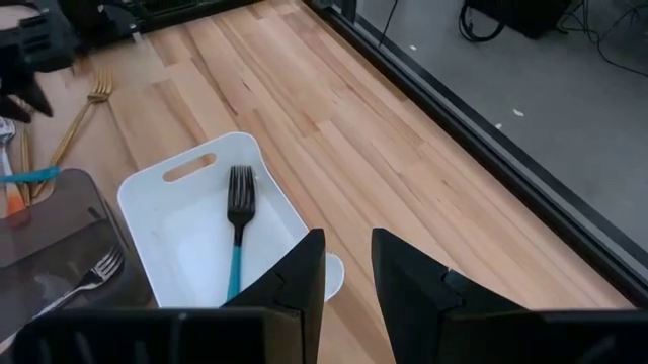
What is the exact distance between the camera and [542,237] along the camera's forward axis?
398 mm

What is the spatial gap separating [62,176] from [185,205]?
0.387 ft

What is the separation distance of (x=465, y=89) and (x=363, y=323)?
5.947ft

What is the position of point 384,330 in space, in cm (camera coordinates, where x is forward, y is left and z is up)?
(32.6, -6.2, -14.5)

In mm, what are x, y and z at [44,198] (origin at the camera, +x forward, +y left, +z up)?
(382, 325, -16)

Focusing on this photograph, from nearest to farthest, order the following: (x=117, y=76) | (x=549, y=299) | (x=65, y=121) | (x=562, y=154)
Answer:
(x=549, y=299) → (x=65, y=121) → (x=117, y=76) → (x=562, y=154)

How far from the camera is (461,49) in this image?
2040 millimetres

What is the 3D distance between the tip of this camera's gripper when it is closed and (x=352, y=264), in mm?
262

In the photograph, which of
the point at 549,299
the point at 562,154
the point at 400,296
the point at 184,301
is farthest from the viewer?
the point at 562,154

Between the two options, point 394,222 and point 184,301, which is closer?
point 184,301

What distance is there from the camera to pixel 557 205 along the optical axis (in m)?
0.415

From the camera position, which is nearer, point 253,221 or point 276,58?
point 253,221

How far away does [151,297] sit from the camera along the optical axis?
32.9 cm

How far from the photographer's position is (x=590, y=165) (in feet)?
5.197

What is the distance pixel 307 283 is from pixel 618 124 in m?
2.338

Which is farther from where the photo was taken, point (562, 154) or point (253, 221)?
point (562, 154)

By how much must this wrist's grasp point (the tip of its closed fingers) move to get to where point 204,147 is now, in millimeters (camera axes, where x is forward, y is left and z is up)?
(228, 131, 57)

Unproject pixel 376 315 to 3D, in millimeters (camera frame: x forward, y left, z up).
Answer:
(333, -55, -133)

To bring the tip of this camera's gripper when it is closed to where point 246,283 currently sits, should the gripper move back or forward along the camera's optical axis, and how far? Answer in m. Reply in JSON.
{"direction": "forward", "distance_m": 0.230}

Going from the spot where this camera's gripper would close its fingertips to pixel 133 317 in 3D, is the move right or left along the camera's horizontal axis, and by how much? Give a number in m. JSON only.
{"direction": "left", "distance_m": 0.031}

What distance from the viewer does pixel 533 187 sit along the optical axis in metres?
0.418

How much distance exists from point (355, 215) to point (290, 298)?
1.109ft

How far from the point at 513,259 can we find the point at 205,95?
0.471 meters

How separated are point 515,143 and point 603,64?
1.051 metres

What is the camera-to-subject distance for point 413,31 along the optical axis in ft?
6.957

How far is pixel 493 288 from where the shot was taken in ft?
1.179

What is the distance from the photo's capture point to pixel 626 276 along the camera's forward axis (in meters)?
0.366
